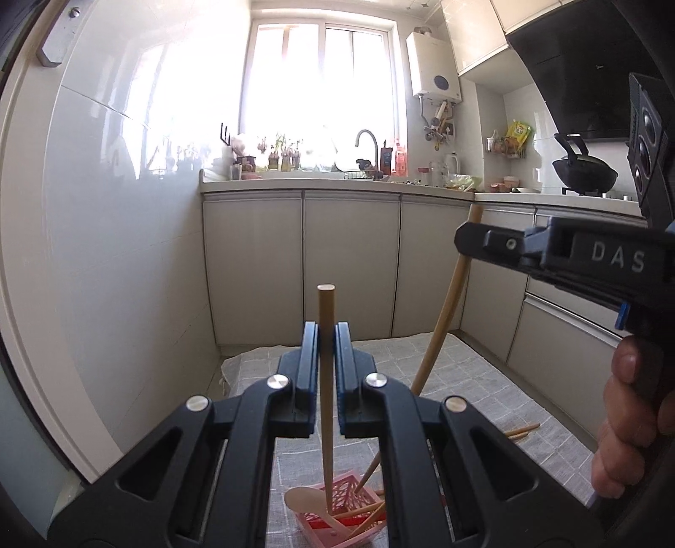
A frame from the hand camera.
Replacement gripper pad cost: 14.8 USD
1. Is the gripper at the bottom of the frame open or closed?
It's nearly closed, with its jaws pinched around a wooden stick.
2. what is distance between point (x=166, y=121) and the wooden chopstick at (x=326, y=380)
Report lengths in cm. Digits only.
76.3
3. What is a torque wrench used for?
It's used to tighten a bolt or nut to a specific torque.
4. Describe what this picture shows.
A dark gripper holds an upright wooden stick above a pink basket with wooden utensils on a grey checked cloth, in a kitchen with pale cabinets, a window and a wok on the counter.
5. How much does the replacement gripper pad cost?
The replacement gripper pad costs 14.8 USD.
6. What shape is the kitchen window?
The window is rectangular.
